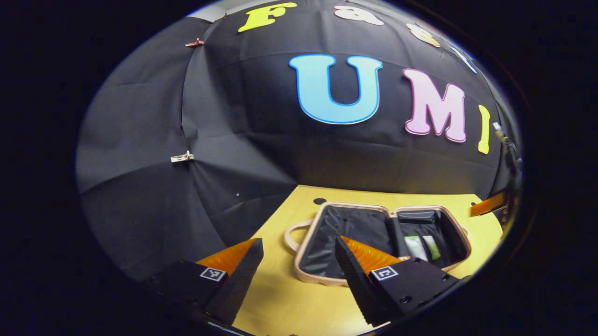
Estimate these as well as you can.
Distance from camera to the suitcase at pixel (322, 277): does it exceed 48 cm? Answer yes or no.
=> No.
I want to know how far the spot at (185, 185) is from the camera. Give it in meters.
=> The camera is 0.470 m from the spot at (185, 185).
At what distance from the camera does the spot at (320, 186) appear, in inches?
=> I'd say 28.7 in.
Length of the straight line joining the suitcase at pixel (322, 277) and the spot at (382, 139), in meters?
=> roughly 0.523 m
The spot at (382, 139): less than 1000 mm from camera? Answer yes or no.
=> Yes.
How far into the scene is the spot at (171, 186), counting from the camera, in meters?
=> I'd say 0.410 m.
